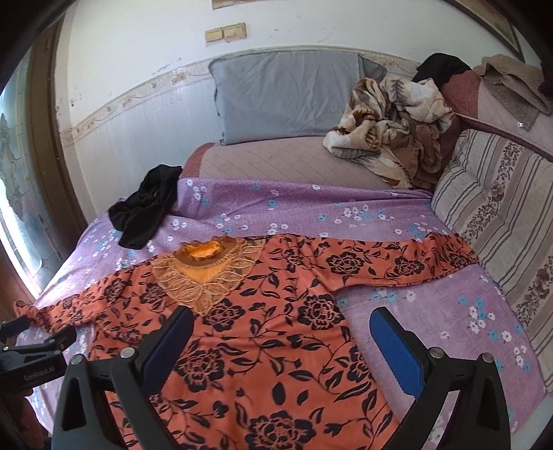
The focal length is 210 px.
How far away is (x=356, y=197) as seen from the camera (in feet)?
1.902

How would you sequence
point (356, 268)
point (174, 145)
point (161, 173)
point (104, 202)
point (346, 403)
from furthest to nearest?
point (104, 202) → point (174, 145) → point (161, 173) → point (356, 268) → point (346, 403)

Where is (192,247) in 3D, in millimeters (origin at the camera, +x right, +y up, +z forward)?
(-216, -8, 492)

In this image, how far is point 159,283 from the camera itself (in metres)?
0.403

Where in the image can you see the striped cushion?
(500, 215)

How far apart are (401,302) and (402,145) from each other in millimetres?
513

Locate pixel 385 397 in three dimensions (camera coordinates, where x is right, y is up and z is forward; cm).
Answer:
(13.7, -19.8, 19.7)

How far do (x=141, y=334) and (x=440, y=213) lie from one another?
0.826m

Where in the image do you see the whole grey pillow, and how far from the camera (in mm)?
(286, 93), 599 mm

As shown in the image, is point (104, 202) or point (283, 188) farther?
point (104, 202)

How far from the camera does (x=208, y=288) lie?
0.389m

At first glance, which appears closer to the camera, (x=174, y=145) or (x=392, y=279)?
(x=392, y=279)

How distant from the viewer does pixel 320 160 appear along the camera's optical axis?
1.957 feet

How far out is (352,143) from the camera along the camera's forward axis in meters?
0.541

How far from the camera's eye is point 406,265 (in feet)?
1.262

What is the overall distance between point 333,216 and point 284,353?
405 millimetres

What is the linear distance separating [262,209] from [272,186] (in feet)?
0.252

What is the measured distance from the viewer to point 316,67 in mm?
555

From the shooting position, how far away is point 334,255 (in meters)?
0.439
